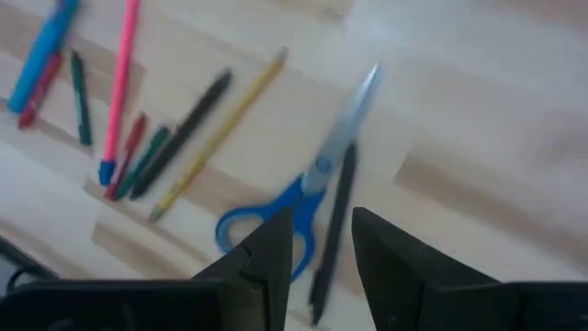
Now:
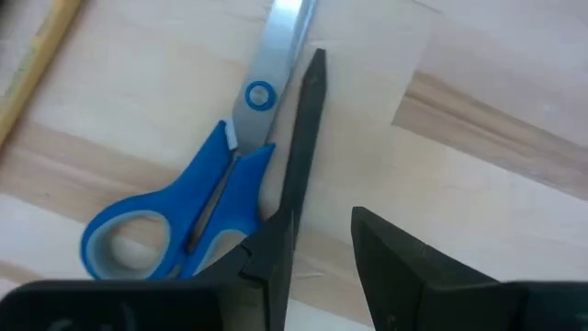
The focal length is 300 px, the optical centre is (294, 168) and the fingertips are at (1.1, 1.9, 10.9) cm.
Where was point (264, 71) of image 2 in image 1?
[327, 152]
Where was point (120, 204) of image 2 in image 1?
[240, 210]
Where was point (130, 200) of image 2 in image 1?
[243, 209]
